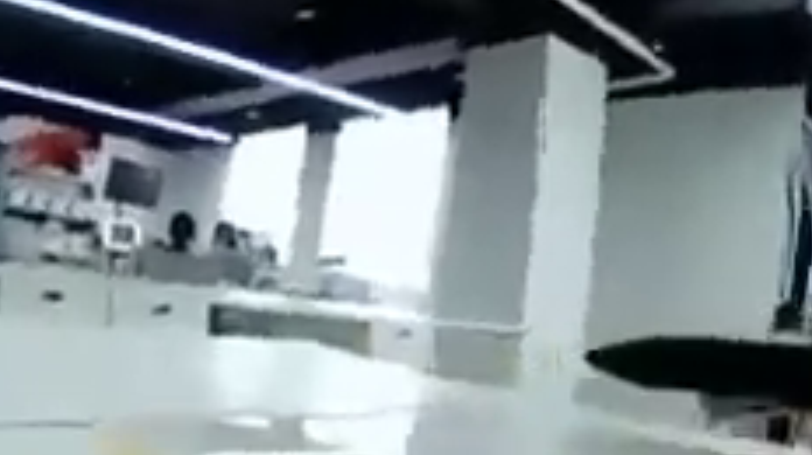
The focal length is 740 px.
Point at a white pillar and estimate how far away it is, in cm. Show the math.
Position in the image: (533, 103)
Edge pixels: (449, 186), (598, 206)
Span in the image = √((598 − 449)² + (206 − 186)²) = 150 px
Actual span ≈ 103.9 cm
Distance from the camera = focal length × actual span ÷ span in the image = 740 × 103.9 ÷ 150 = 512.6 cm
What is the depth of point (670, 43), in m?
4.820
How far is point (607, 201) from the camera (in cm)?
549.6
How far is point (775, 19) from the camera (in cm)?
419.3
